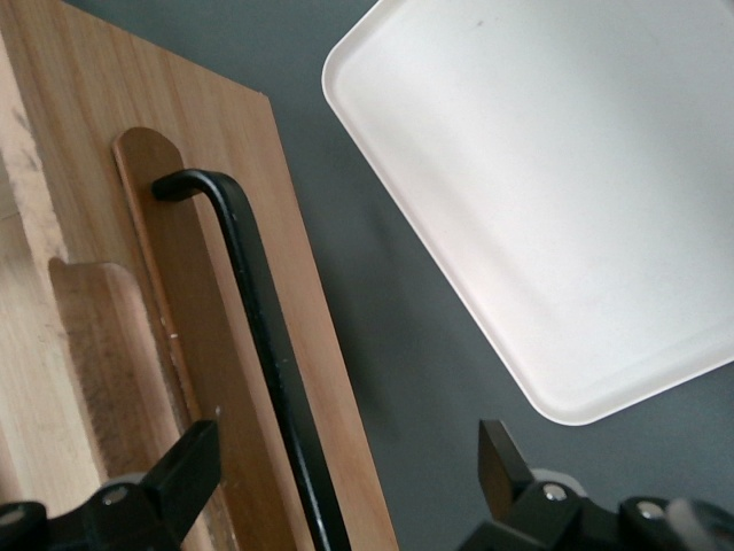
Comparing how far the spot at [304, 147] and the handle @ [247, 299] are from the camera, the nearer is the handle @ [247, 299].
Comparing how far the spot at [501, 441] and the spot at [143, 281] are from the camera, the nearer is the spot at [501, 441].
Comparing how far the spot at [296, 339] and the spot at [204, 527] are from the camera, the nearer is the spot at [204, 527].
